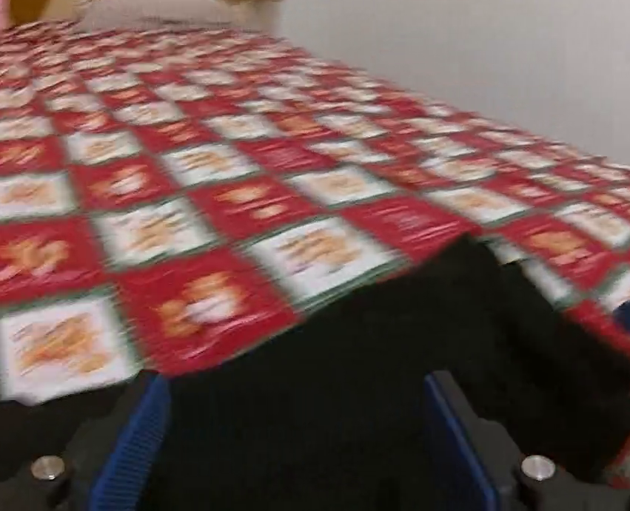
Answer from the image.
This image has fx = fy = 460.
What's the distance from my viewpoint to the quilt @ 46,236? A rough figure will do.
It's about 31 cm away.

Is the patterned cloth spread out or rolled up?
Spread out

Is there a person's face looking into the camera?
No

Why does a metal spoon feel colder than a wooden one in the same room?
Metal conducts heat away from your hand faster than wood does.

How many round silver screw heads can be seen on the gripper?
Two

